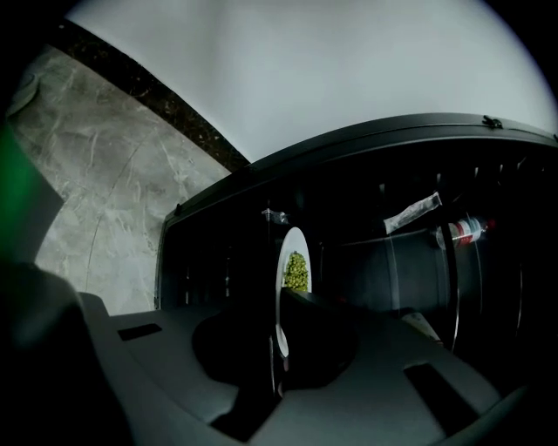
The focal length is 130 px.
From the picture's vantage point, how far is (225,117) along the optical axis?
284 mm

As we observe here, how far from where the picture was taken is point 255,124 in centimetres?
31.1

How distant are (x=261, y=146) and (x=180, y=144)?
25.0cm

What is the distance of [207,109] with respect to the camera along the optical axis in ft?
0.84

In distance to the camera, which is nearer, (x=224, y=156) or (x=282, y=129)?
(x=282, y=129)

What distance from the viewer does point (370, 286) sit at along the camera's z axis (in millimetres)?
269

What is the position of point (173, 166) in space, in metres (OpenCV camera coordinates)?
(-0.275, -0.149, 0.272)

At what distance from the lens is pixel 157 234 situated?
214mm

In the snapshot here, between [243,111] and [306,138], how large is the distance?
0.635ft

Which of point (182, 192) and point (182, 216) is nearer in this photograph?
point (182, 216)

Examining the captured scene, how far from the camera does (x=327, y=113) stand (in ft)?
0.91

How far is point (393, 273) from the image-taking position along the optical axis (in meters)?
0.25

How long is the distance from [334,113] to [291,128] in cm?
12.4

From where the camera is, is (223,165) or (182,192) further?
(223,165)

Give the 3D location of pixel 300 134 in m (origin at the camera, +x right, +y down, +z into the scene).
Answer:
(0.060, -0.263, 0.340)

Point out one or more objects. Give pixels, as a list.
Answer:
- red-labelled bottle [463,231]

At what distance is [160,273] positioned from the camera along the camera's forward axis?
176 mm

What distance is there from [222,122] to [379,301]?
0.62 metres
